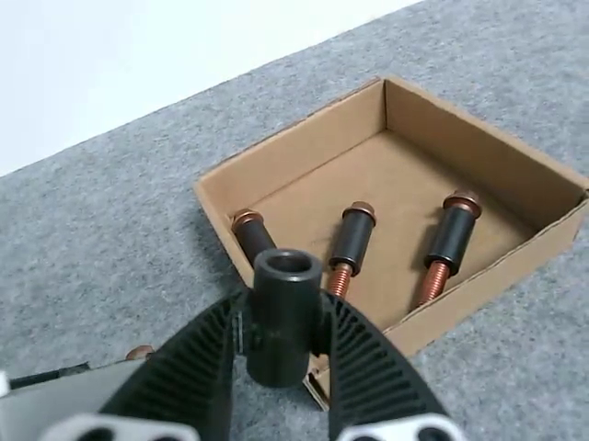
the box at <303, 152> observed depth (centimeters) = 27.6
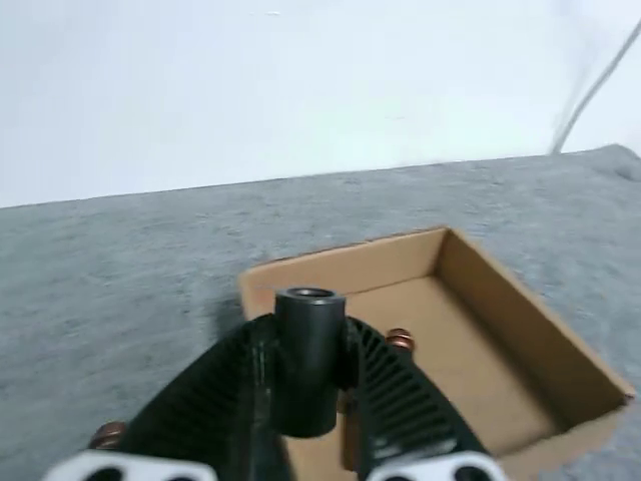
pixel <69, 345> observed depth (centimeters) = 27.1
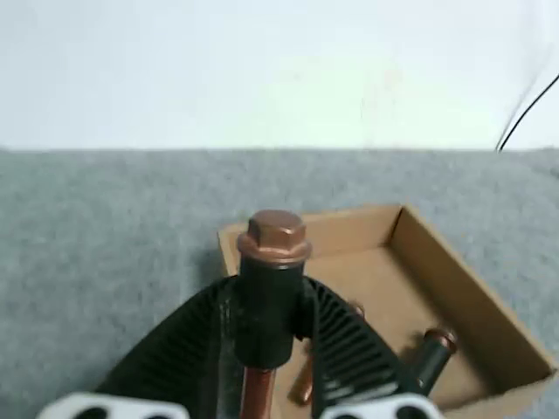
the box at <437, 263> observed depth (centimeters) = 27.4
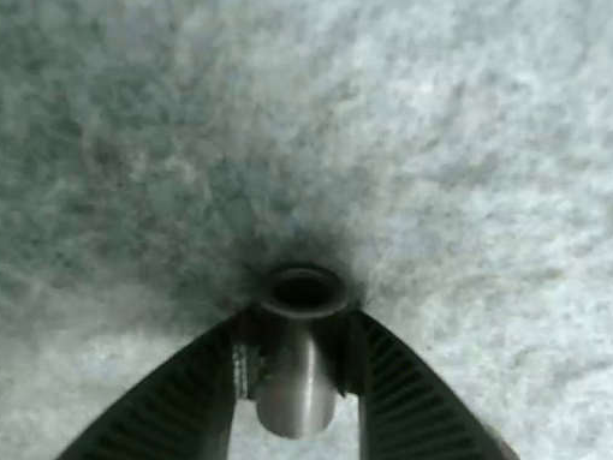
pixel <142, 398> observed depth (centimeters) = 9.5
